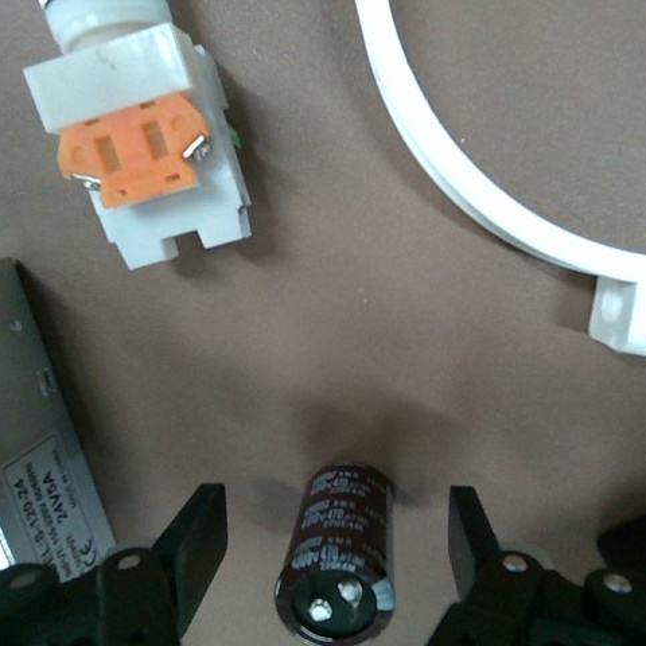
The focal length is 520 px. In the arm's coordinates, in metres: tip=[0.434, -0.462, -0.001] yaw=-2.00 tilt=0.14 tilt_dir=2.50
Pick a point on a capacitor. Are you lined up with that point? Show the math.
Capacitor: at (338, 551)
Spot straight below the gripper: (336, 526)
Offset right in the picture ≈ 0.005 m
Offset up in the picture ≈ 0.019 m, after correcting for the viewing angle (in raw pixels, the point is below the landing spot)
Picture right, in the arm's axes = (cos(yaw), sin(yaw)) = (cos(-2.00), sin(-2.00)) = (-0.416, -0.909)
Picture up, in the arm's axes = (-sin(yaw), cos(yaw)) = (0.909, -0.416)
Move = offset right × picture right + offset up × picture up = 0.005 × (-0.416, -0.909) + 0.019 × (0.909, -0.416) = (0.015, -0.012) m
Target = tip + move = (0.434, -0.462) + (0.015, -0.012) = (0.449, -0.474) m
Length of the move = √(0.015² + (-0.012)²) = 0.019 m
Lined up (within 0.02 m)? 0.019 < 0.02, so yes
